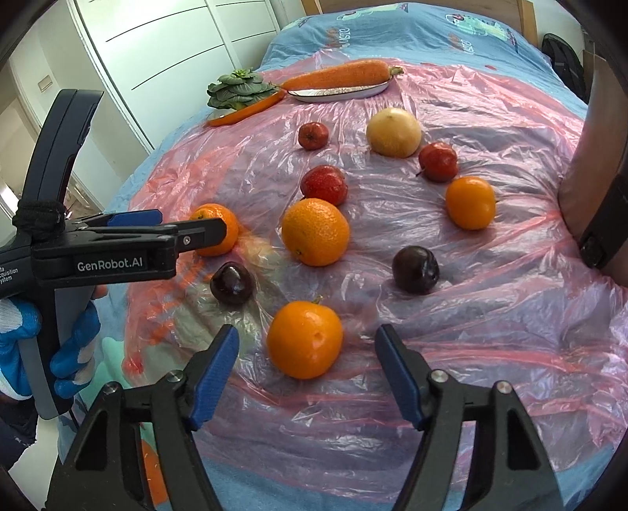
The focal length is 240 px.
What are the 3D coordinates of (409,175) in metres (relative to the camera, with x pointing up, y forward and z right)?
(0.072, 0.176, 0.084)

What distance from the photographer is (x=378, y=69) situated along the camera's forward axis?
0.29 metres

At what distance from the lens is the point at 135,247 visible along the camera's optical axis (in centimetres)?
9.1

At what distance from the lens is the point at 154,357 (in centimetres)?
15.1

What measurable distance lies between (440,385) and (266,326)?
10.3cm

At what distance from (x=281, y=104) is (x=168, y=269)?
378 millimetres

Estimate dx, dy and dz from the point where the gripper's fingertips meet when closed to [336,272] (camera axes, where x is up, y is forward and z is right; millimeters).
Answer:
(31, 20, 17)

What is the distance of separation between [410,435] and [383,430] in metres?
0.01

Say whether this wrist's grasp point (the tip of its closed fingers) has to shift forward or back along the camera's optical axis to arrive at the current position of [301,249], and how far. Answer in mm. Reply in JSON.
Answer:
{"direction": "forward", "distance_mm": 20}

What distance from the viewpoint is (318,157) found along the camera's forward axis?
0.22 meters

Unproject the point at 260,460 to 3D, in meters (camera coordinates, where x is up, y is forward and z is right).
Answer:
(-0.102, 0.093, -0.024)

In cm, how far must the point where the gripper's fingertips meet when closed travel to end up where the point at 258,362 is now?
3.4

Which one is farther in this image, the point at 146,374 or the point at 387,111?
the point at 387,111

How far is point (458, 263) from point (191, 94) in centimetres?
125.7

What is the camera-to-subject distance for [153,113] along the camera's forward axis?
0.72 metres

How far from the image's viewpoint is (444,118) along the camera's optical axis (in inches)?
7.74

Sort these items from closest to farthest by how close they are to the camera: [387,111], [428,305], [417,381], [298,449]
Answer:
[417,381]
[298,449]
[428,305]
[387,111]

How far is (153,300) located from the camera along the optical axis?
180 mm

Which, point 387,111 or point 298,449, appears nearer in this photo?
point 298,449

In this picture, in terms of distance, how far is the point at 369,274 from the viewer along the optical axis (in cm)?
14.0

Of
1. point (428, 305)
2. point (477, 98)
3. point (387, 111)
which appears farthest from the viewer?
point (477, 98)

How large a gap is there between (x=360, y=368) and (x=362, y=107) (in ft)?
0.98

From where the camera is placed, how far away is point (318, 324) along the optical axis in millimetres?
113

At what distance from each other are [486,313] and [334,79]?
0.40 meters

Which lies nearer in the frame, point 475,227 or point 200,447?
point 200,447

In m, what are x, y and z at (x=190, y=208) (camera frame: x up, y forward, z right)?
(0.058, 0.228, -0.121)

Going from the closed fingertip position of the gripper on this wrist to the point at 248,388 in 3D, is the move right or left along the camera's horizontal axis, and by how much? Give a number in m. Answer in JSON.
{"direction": "left", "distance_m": 0.034}
